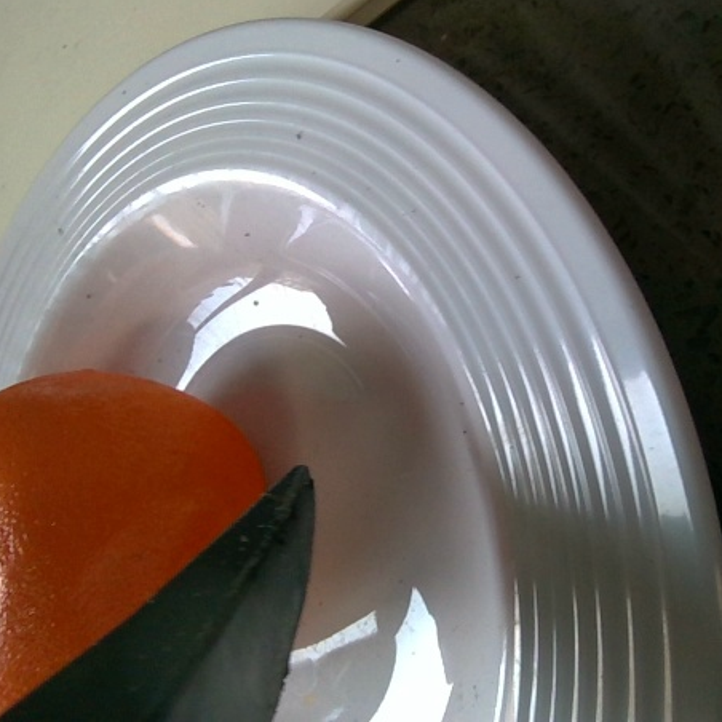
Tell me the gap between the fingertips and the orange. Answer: 7.3 cm.
